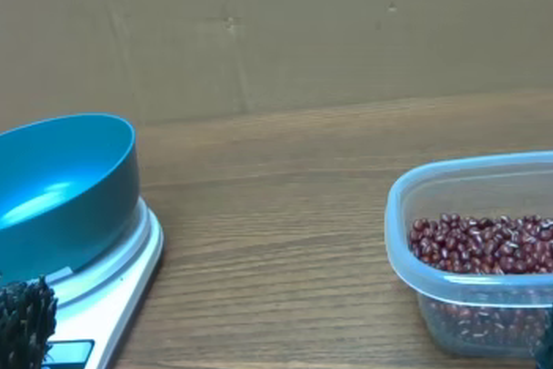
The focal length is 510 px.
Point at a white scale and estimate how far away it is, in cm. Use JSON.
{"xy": [100, 290], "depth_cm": 35.1}
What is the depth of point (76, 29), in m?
0.640
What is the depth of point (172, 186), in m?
0.516
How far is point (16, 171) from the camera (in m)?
0.433
